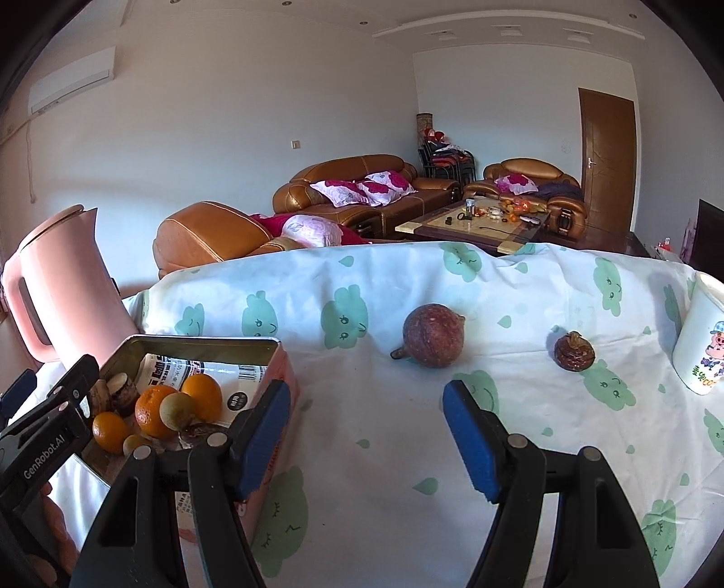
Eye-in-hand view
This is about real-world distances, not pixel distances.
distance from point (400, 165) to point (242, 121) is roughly 2.065 meters
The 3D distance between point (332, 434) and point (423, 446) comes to 0.059 meters.
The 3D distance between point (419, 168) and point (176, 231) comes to 3.732 meters.
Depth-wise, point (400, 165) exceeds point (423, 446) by 3.071 meters.
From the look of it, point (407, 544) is 0.105 meters from the camera.
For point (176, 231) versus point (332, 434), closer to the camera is point (332, 434).
